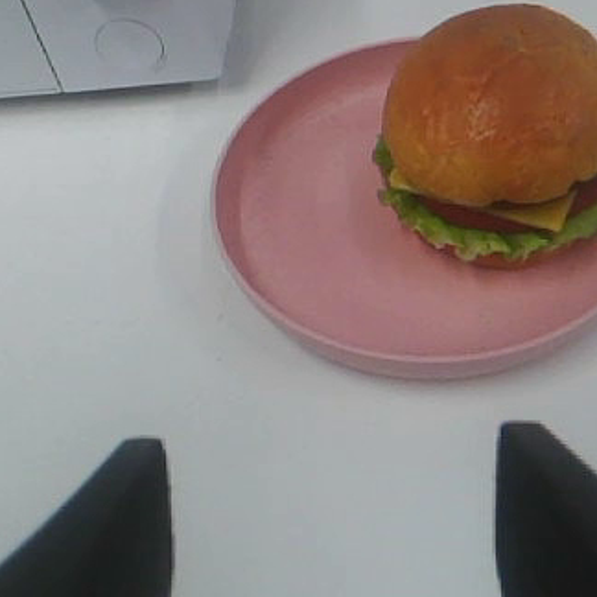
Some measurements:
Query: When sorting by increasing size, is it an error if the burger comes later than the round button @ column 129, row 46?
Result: no
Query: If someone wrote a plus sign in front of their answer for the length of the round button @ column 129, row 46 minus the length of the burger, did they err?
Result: yes
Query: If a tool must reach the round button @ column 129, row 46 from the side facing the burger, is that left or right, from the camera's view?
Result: right
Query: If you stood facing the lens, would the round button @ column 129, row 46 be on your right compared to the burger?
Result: yes
